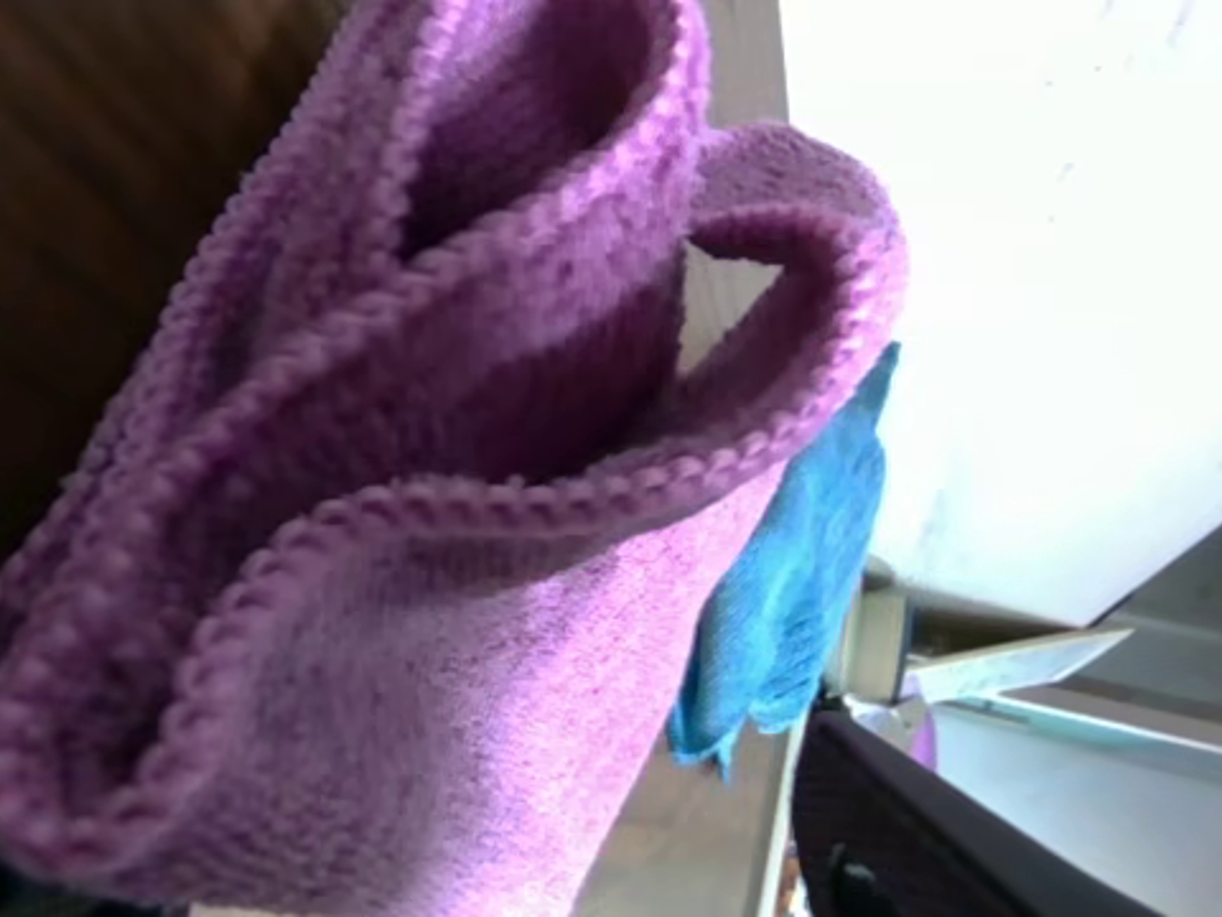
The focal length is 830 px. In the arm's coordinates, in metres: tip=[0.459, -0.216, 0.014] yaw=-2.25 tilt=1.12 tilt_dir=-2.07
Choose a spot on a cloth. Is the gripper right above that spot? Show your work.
Cloth: at (299, 691)
Spot straight below the gripper: (475, 751)
Error right in the picture: about -0.027 m
Error up in the picture: about 0.023 m
Picture right, in the arm's axes = (cos(yaw), sin(yaw)) = (cos(-2.25), sin(-2.25)) = (-0.628, -0.778)
Picture up, in the arm's axes = (-sin(yaw), cos(yaw)) = (0.778, -0.628)
Move = error right * picture right + error up * picture up = -0.027 * (-0.628, -0.778) + 0.023 * (0.778, -0.628) = (0.035, 0.007) m
Goal = tip + move = (0.459, -0.216) + (0.035, 0.007) = (0.494, -0.209) m
Distance to move = sqrt(0.035^2 + 0.007^2) = 0.036 m
Lined up (within 0.02 m)? 0.036 >= 0.02, so no
